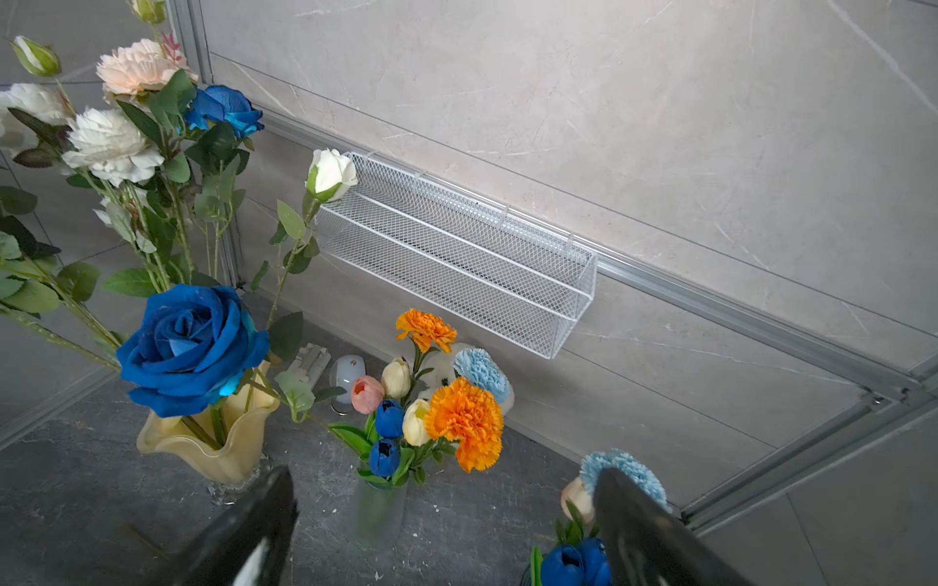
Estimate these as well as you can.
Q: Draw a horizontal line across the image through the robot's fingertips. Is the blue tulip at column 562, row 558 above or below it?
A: below
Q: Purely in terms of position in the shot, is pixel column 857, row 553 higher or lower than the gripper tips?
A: lower
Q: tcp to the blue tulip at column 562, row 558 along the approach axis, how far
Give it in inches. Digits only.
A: 4.0
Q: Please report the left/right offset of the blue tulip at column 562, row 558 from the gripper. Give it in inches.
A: 3.8 to the right
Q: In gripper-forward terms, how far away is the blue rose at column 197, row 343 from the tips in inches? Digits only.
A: 3.3
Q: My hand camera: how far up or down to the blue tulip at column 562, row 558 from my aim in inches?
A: 9.4 down
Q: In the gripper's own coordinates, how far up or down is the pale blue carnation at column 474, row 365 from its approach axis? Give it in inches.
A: 5.4 down
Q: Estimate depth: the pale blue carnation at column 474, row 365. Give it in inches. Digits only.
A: 14.1
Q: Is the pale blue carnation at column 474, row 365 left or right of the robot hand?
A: right
